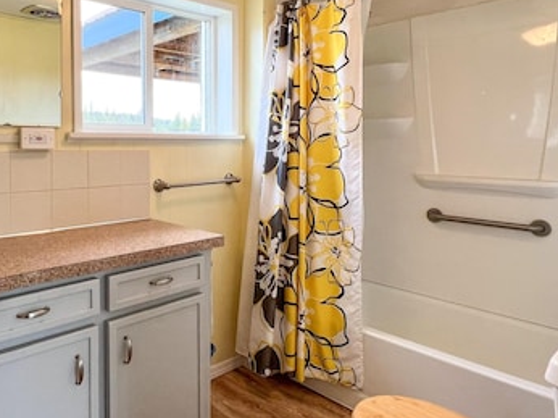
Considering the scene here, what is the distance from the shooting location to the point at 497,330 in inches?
101

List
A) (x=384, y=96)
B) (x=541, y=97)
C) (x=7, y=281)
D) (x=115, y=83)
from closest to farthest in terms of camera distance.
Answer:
1. (x=7, y=281)
2. (x=115, y=83)
3. (x=541, y=97)
4. (x=384, y=96)

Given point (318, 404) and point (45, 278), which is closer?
point (45, 278)

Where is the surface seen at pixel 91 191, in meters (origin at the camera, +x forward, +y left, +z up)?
(1.81, 0.81, 0.08)

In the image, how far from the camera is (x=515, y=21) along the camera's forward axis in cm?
244

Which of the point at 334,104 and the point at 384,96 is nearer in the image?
the point at 334,104

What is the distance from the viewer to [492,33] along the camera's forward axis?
2507 millimetres

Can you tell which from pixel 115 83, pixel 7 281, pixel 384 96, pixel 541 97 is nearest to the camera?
pixel 7 281

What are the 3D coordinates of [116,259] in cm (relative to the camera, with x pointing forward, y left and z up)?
(132, 51, -16)

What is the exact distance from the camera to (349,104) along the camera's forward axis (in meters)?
2.13

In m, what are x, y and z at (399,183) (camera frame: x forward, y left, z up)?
(2.84, -0.68, 0.15)

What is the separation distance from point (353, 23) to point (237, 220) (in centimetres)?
114

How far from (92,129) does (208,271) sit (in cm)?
85

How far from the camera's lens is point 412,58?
9.02 ft

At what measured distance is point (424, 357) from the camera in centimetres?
203

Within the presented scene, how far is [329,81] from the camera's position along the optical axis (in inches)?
85.0

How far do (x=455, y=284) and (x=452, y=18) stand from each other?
1.43m

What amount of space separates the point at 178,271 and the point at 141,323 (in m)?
0.22

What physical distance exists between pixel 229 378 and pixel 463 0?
2.36m

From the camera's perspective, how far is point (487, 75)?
2534 millimetres

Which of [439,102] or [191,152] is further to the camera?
[439,102]

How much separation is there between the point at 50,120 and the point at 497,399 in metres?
2.02

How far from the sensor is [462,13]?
2.58 m
